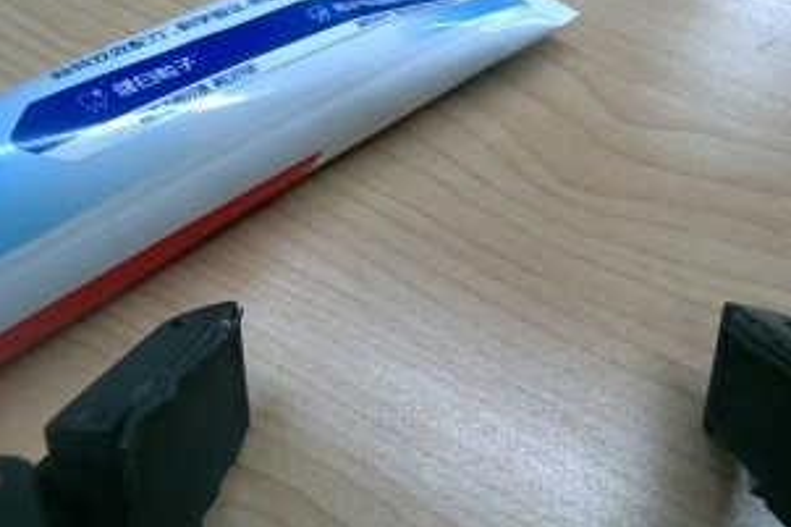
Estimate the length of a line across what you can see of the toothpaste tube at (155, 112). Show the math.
Physical size ≈ 3.7 cm
Edge pixels: (116, 46), (223, 223)
Size in pixels = sqrt((223 - 116)^2 + (223 - 46)^2) = 207 px
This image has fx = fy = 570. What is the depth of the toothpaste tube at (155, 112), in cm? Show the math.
Distance = focal length * physical size / size in pixels = 570 * 3.7 / 207 = 10.2 cm
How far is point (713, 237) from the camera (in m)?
0.121
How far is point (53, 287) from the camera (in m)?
0.097
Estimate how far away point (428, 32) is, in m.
0.126
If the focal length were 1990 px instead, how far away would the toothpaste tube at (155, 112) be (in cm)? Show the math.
Distance = focal length * physical size / size in pixels = 1990 * 3.7 / 207 = 35.6 cm
